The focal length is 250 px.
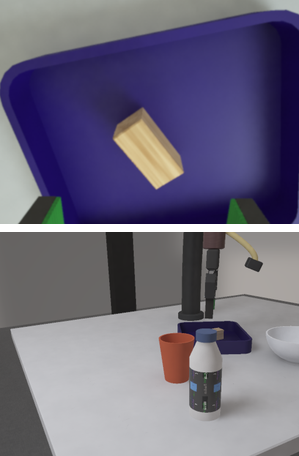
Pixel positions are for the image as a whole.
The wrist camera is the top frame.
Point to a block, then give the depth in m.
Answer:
[148,148], 0.173 m

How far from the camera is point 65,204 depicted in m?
0.205

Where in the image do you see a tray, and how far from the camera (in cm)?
(200, 109), 19.2 cm

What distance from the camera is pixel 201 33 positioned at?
14.7 cm

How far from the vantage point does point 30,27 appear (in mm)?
177

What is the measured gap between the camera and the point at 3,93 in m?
0.159

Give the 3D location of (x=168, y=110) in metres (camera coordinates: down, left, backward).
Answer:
(-0.001, -0.015, -0.192)

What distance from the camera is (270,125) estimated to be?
0.641ft

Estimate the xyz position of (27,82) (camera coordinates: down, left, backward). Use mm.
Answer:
(-21, 87, -183)

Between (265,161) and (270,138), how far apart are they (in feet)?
0.071

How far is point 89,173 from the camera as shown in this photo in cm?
21.1

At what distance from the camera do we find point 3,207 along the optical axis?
227 mm

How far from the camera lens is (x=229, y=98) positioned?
0.189 meters

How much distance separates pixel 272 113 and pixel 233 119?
0.029 meters
